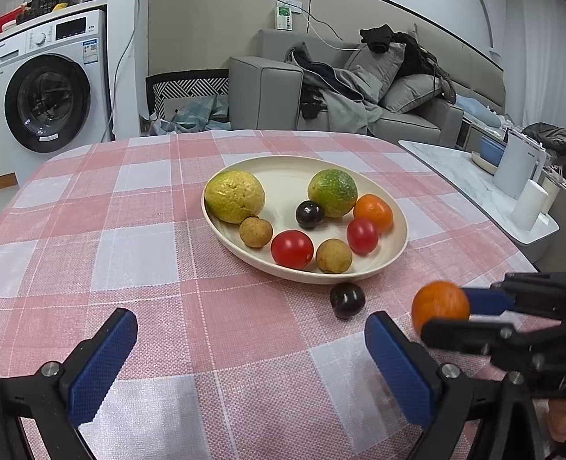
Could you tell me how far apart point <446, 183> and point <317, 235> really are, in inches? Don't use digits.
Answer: thirteen inches
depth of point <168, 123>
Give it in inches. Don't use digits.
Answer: forty-eight inches
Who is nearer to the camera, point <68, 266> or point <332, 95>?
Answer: point <68, 266>
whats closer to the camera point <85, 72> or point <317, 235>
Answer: point <317, 235>
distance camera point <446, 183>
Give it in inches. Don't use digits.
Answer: seventeen inches
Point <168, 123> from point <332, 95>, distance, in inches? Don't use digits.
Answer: thirty-two inches
